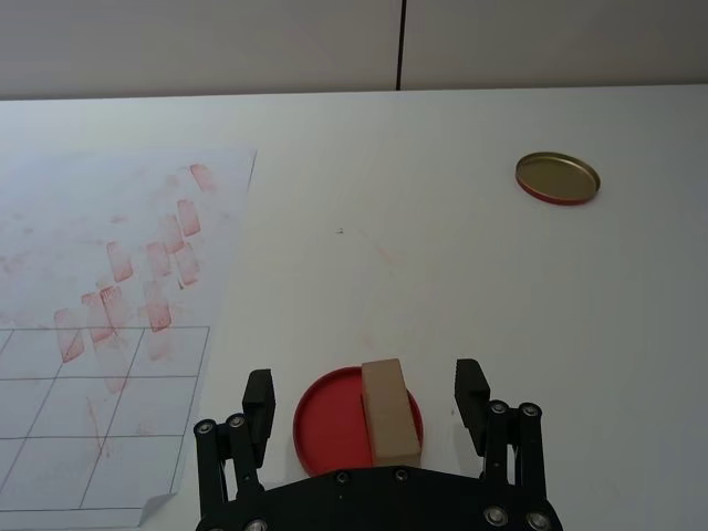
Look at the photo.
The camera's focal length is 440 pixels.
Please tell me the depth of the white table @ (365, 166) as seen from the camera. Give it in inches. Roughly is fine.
About 14 inches from the camera.
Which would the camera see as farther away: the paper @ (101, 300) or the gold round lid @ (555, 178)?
The gold round lid is further.
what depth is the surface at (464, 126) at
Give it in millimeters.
Roughly 395 millimeters.
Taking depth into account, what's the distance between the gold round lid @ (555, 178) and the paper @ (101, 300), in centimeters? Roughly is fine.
approx 35 centimeters
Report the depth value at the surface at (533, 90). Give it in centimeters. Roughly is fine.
Its depth is about 43 centimeters.
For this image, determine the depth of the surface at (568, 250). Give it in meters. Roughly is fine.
Depth: 0.31 meters.
